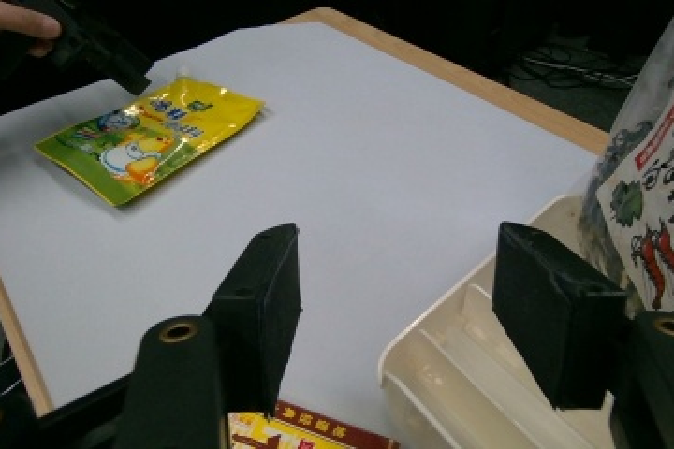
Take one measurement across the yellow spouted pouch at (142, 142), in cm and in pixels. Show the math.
Real size: about 20.2 cm
Endpoints: (75, 176), (239, 94)
Size in pixels = sqrt((239 - 75)^2 + (176 - 94)^2) = 183 px
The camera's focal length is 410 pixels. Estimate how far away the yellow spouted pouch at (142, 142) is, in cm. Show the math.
Depth = focal length * real size / size in pixels = 410 * 20.2 / 183 = 45.3 cm
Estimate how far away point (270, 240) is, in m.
0.091
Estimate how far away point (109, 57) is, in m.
0.406
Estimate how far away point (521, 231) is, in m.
0.093
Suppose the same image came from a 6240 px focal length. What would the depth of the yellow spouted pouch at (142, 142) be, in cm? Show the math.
Depth = focal length * real size / size in pixels = 6240 * 20.2 / 183 = 688.8 cm
